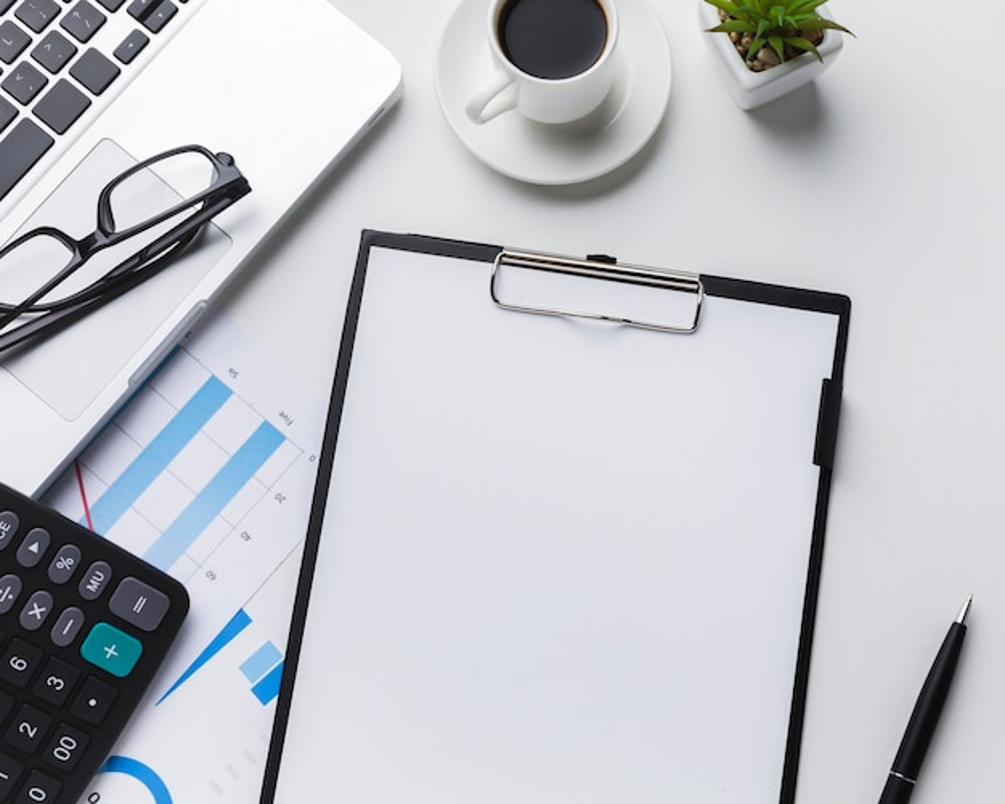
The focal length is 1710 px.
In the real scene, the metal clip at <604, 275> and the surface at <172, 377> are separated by 8.2 inches, point to point.
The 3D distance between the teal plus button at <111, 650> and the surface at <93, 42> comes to 11.0 inches.
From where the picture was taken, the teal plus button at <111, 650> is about 30.7 inches away.
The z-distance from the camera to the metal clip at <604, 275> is 30.5 inches.
